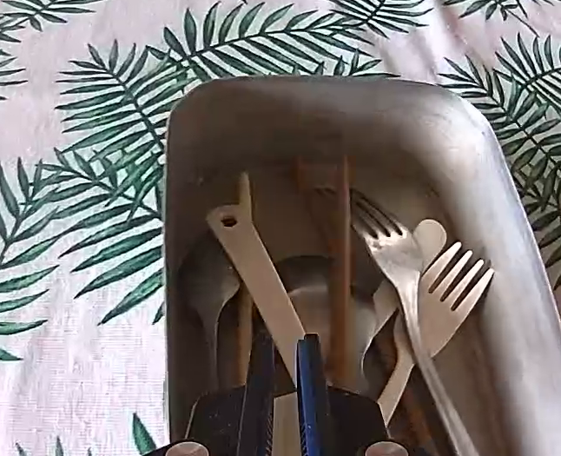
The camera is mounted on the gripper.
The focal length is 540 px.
1. Find the distance between the surface at (339, 403) and the camera. Use a full sentence.
Along the camera's viewing axis, the surface at (339, 403) is 9.6 cm out.
2. how far away is the surface at (504, 323) from the camera in this shot
Tell me briefly.
The surface at (504, 323) is at a depth of 18.3 cm.
3. Is the surface at (145, 218) nearer to the camera than the surface at (511, 383), or the other way round? Use a full sentence.
Comparing the surface at (511, 383) with the surface at (145, 218), the nearer to the camera is the surface at (511, 383).
4. Is it more than 7.6 cm from the camera to the surface at (514, 358)?
Yep.
